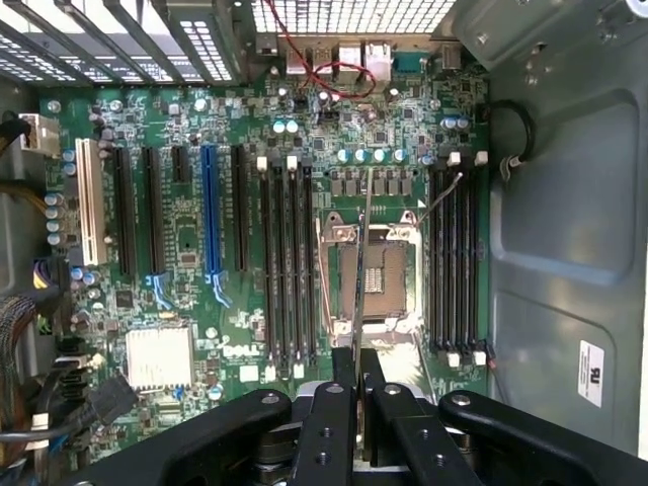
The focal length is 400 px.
the empty processor socket at (382, 278) distance to camera ... 30.1cm
distance from camera to point (74, 218) ... 28.2cm
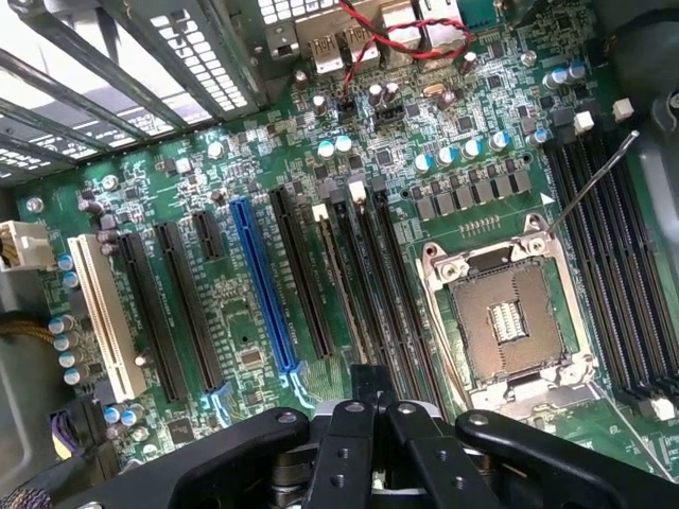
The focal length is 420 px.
the motherboard at (264, 318) distance to camera ... 21.0cm
distance from camera to the open processor socket at (509, 318) ... 21.9cm
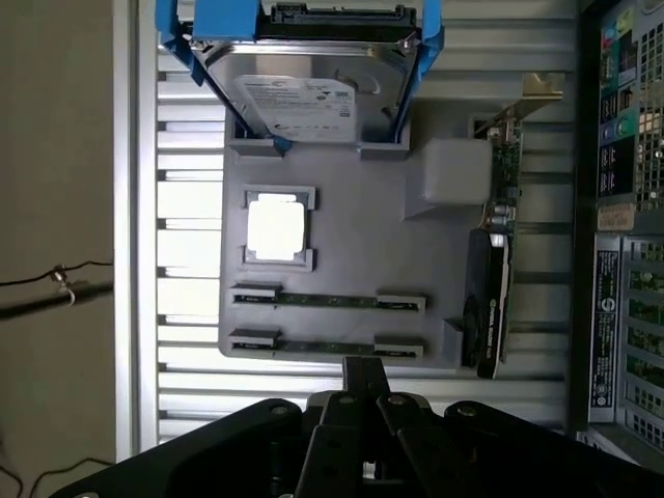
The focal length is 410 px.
the ram at (329, 299) distance to camera ... 32.0cm
distance from camera to point (437, 191) ... 18.0cm
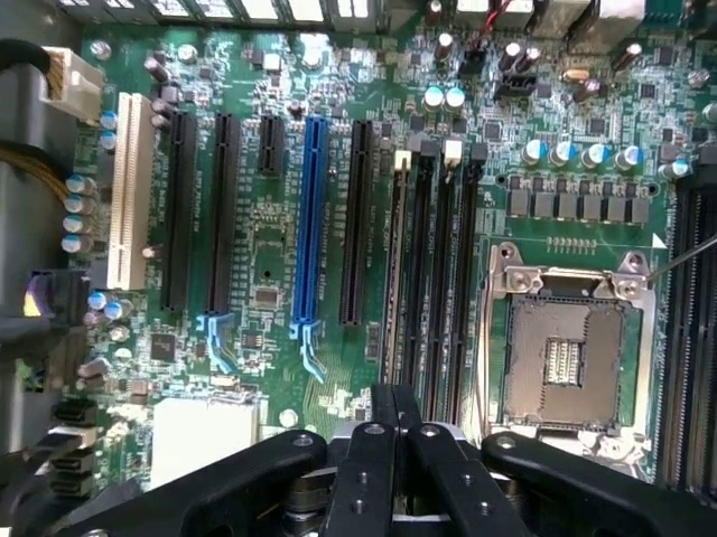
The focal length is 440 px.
the ram at (397, 270) distance to camera ... 19.8cm
distance from camera to point (68, 359) ... 19.5cm
